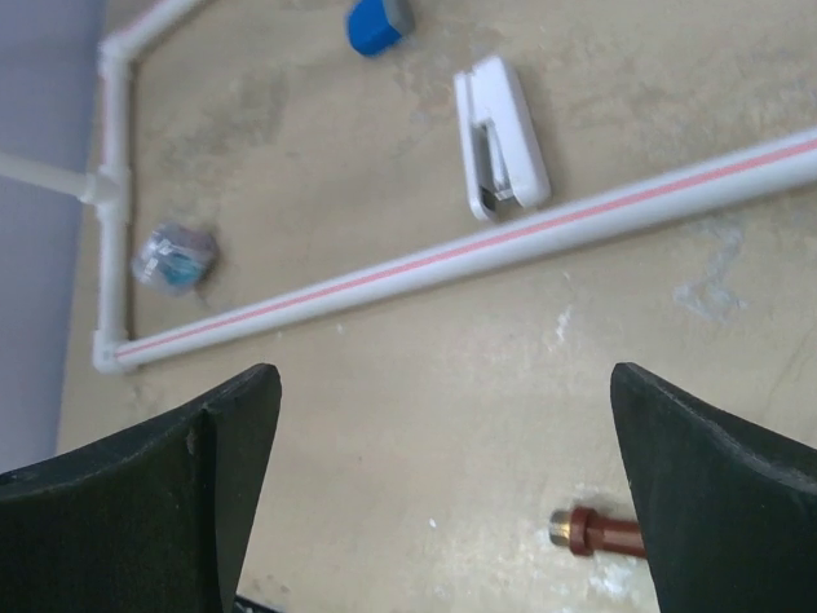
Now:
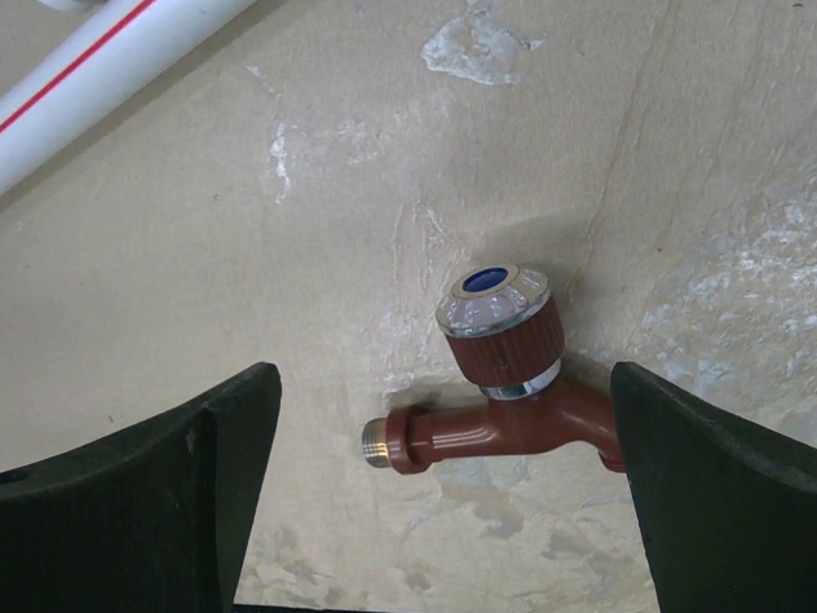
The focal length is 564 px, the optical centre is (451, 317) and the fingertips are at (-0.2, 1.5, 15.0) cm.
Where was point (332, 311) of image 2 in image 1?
[557, 427]
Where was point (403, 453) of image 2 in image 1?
[580, 537]
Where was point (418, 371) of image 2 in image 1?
[602, 487]
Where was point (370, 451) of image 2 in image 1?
[554, 530]
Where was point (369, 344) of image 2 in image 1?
[574, 457]
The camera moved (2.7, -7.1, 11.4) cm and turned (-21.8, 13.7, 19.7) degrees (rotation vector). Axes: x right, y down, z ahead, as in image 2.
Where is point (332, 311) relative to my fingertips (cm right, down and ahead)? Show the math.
In image 1: (557, 427)
Lens distortion: small
Without the rotation = (557, 427) rotated by (21.8, -13.7, -19.7) degrees = (416, 194)
Parallax in y = 194 - 311 = -117 px
Pixels from centre = 194 - 317 = -123 px
Depth = (focal length * move down - pixels from centre * move ahead) / parallax = (564 * (-7.1) - (-123) * 11.4) / (-117) = (-4004.4 - (-1402.2)) / (-117) = -2602.2 / (-117) = 22.2 cm
Right of the camera = (x - centre x) * depth / focal length = (332 - 451) * 22.2 / 564 = -4.7 cm
Down from the camera = (y - centre y) * depth / focal length = (311 - 317) * 22.2 / 564 = -0.2 cm
Offset = (right, down, depth) - fingertips = (-4.7, -0.2, 22.2) - (-0.2, 1.5, 15.0) = (-4.5, -1.7, 7.2) cm
Between the fingers? no
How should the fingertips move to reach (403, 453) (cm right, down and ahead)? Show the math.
In image 1: (580, 537)
Lens distortion: small
Without the rotation = (580, 537) rotated by (21.8, -13.7, -19.7) degrees = (466, 284)
Parallax in y = 284 - 453 = -169 px
Pixels from centre = 284 - 317 = -33 px
Depth = (focal length * move down - pixels from centre * move ahead) / parallax = (564 * (-7.1) - (-33) * 11.4) / (-169) = (-4004.4 - (-376.2)) / (-169) = -3628.2 / (-169) = 21.5 cm
Right of the camera = (x - centre x) * depth / focal length = (403 - 451) * 21.5 / 564 = -1.8 cm
Down from the camera = (y - centre y) * depth / focal length = (453 - 317) * 21.5 / 564 = 5.2 cm
Offset = (right, down, depth) - fingertips = (-1.8, 5.2, 21.5) - (-0.2, 1.5, 15.0) = (-1.6, 3.7, 6.5) cm
Between the fingers? no
